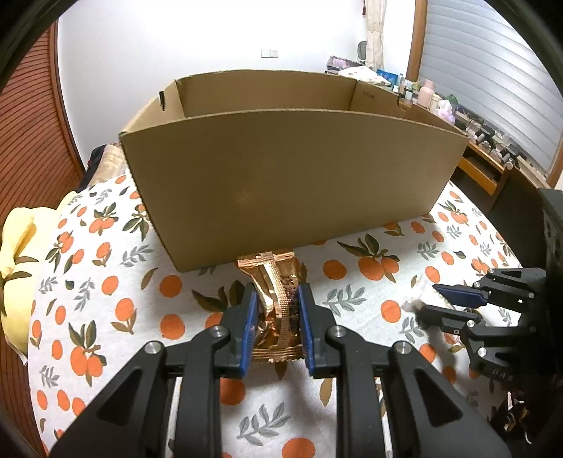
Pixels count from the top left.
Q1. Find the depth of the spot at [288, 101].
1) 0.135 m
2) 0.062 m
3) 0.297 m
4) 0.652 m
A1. 3)

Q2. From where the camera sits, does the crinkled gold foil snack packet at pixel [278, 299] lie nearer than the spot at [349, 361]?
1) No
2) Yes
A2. 1)

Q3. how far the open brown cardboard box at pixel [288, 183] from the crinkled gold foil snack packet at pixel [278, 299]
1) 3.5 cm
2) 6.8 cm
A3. 2)

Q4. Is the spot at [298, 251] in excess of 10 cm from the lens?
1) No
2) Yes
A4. 2)

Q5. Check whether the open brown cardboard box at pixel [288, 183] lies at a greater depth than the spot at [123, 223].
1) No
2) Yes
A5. 1)

